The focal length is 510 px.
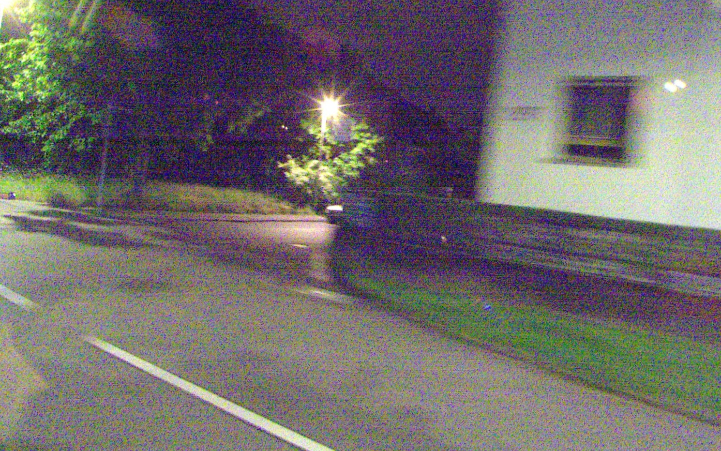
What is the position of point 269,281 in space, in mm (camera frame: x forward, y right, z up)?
(8793, -1521, -903)

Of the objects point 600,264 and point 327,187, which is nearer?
point 600,264

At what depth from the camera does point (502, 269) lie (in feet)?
24.7

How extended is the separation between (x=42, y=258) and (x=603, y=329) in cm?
877

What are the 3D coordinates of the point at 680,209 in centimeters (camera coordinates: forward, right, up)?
(762, 501, 24)

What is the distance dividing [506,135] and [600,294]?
3.43m

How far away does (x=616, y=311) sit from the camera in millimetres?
6684

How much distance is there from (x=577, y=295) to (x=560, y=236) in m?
0.84

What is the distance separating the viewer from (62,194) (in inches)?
796

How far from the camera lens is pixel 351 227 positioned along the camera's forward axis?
401 inches

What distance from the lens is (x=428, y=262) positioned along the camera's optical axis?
8.27m

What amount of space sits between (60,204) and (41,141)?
26.8 feet

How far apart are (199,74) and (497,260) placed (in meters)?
15.6

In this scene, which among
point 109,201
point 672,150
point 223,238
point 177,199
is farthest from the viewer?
point 177,199

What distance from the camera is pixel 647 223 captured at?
783 centimetres

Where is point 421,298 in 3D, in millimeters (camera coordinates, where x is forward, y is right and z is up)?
(7326, 890, -1004)

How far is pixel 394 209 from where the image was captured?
9.01 meters

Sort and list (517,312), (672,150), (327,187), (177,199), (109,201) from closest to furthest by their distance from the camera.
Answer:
(517,312), (672,150), (109,201), (177,199), (327,187)

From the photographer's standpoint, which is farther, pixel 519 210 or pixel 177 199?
pixel 177 199

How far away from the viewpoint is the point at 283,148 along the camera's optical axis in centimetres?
3356

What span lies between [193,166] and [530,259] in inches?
1317

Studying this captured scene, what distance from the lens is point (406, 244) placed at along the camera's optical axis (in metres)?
8.90

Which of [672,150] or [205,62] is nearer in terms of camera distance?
[672,150]
